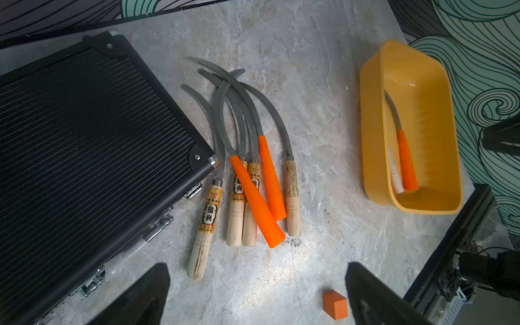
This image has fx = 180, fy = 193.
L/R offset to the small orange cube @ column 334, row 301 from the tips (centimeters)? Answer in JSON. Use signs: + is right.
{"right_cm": 13.8}
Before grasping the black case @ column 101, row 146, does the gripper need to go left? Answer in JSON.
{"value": true}
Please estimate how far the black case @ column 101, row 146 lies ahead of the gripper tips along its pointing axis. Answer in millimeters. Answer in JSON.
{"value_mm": 132}
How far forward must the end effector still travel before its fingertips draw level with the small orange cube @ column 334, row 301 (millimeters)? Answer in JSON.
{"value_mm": 123}
